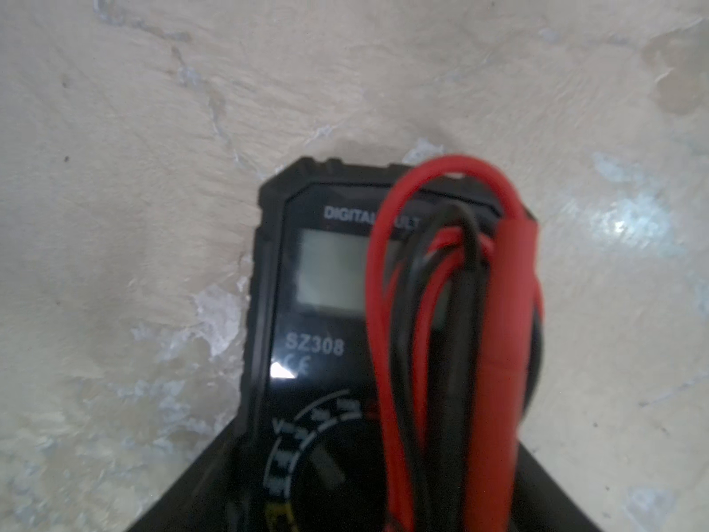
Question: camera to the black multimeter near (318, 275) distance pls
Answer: Around 7.1 cm.

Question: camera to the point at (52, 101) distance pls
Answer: Around 9.4 cm.

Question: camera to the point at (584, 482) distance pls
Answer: Around 9.5 cm.

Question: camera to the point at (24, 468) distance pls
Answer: Around 10.1 cm.

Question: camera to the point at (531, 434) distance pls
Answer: Around 9.5 cm.

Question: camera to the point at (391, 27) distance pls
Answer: Around 8.9 cm.

